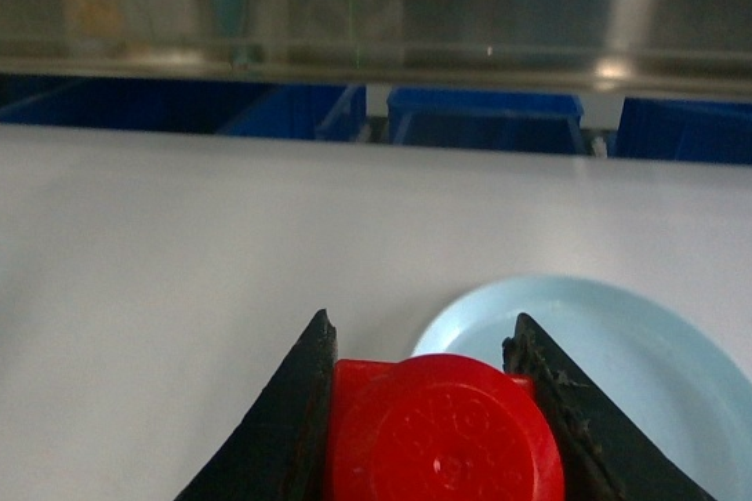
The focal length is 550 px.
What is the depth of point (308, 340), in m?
0.084
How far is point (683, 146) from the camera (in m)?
0.671
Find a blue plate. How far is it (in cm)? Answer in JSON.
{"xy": [664, 400], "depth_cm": 29.4}
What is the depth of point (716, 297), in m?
0.353
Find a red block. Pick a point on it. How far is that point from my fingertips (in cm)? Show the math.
Where the fingertips would meet: at (420, 326), depth ≈ 10.1 cm
Red block: at (443, 447), depth ≈ 6.6 cm
Forward = object depth − fingertip depth = 6.6 − 10.1 = -3.5 cm
Right of the fingertips ≈ 0.0 cm
Down from the fingertips ≈ 0.7 cm
Total distance = √(forward² + right² + down²) = √((-3.5)² + 0.0² + 0.7²) = 3.6 cm
